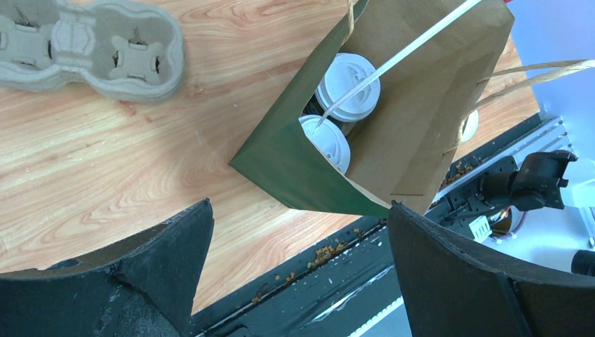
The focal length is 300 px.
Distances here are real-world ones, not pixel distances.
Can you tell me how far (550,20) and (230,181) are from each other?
2.499ft

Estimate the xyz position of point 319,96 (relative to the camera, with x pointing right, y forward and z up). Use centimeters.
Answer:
(2.1, 37.6, 9.3)

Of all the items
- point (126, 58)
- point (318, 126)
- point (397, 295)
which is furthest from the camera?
point (397, 295)

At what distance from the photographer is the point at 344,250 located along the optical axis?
0.48 m

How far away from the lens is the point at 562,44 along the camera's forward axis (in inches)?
25.73

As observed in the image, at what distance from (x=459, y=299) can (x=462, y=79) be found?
0.811ft

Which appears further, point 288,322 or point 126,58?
point 288,322

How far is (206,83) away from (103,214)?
0.21 meters

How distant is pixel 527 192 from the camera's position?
1.577 ft

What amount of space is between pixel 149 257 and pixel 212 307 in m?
0.37

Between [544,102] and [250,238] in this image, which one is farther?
[544,102]

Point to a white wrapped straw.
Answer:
[415, 45]

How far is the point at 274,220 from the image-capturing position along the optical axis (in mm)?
444

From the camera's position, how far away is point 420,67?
36.1 cm

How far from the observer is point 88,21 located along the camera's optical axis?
321 millimetres

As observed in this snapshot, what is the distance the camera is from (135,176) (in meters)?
0.39

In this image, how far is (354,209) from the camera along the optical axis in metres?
0.24

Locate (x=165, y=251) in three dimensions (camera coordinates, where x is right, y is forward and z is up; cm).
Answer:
(-4.4, 9.6, -2.5)
